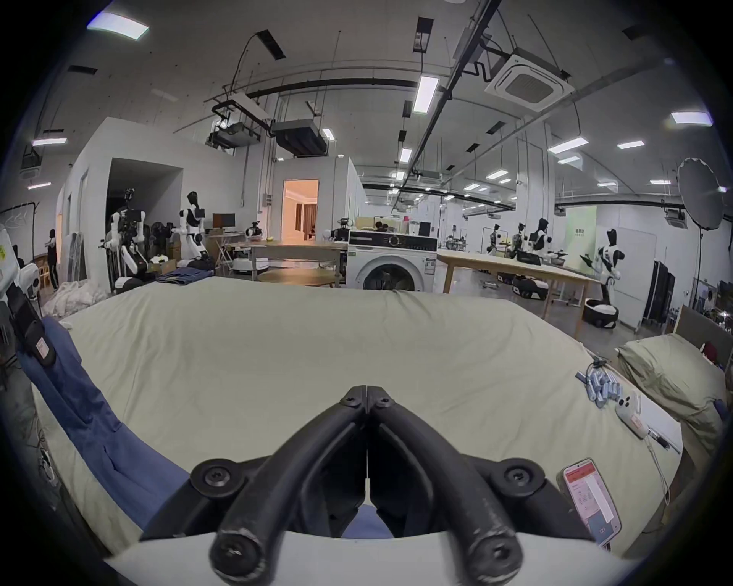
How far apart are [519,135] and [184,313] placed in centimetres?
810.8

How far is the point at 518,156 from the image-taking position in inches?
186.50

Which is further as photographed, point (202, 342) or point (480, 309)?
point (480, 309)

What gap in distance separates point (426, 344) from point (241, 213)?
21.256 feet

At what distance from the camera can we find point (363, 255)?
1372mm

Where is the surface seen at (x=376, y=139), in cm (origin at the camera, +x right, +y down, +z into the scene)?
(40.8, -638.0, 757.5)

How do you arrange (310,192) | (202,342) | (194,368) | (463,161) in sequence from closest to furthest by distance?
(194,368), (202,342), (310,192), (463,161)

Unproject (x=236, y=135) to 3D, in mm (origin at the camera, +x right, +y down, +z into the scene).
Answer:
(-3306, -4002, 3886)

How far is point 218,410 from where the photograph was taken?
25.2cm

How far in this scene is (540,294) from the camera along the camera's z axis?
318.6cm

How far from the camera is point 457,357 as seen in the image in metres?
0.464

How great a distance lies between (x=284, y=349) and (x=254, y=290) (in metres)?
0.550

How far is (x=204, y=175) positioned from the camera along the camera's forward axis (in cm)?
379.5

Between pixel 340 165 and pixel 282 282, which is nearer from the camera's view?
pixel 282 282

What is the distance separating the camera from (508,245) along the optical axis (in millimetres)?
5494

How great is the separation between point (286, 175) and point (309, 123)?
202.5 cm

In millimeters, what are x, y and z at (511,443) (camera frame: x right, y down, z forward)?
(214, 222, 221)

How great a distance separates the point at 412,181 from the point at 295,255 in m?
7.834

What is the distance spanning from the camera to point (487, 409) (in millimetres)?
298

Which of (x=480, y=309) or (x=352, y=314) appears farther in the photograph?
(x=480, y=309)

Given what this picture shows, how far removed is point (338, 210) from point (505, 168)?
623.2 centimetres

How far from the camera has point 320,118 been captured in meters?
5.895

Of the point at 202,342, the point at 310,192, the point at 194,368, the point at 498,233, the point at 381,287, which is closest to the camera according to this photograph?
the point at 194,368
